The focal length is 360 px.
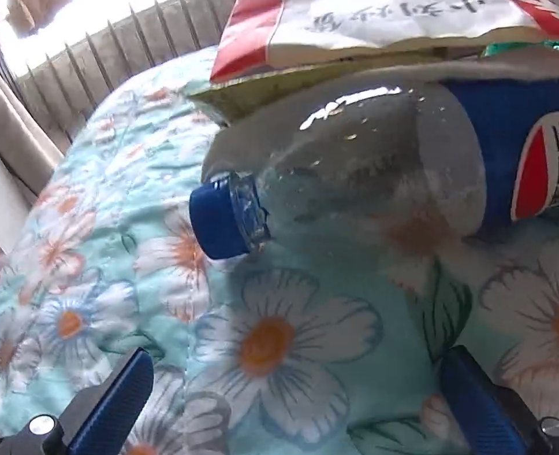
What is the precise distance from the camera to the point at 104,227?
0.186 meters

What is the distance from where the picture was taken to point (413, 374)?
0.305ft

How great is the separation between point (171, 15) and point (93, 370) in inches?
85.38

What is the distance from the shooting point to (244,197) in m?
0.126

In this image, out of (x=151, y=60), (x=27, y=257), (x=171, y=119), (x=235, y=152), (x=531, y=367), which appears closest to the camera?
(x=531, y=367)

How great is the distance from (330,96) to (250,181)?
42mm

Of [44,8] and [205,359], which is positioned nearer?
[205,359]

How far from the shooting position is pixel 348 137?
11.2 cm

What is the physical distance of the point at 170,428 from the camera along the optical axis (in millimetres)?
99

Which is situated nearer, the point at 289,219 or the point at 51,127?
the point at 289,219

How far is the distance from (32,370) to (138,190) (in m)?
0.120

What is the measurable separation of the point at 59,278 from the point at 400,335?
6.70 inches

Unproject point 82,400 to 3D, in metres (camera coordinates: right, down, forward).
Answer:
(-0.052, 0.044, 0.075)

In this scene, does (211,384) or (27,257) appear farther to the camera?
(27,257)

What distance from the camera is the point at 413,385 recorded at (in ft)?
0.296

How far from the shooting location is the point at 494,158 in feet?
0.318

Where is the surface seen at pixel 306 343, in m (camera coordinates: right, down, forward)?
(0.008, 0.037, 0.109)

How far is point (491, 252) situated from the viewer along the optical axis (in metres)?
0.114

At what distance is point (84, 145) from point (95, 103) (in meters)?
2.020

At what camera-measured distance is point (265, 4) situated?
15.5cm

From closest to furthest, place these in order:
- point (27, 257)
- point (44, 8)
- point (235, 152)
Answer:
point (235, 152)
point (27, 257)
point (44, 8)

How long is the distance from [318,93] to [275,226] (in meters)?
0.051

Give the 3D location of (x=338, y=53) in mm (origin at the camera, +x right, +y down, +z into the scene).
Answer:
(20, -62, 115)
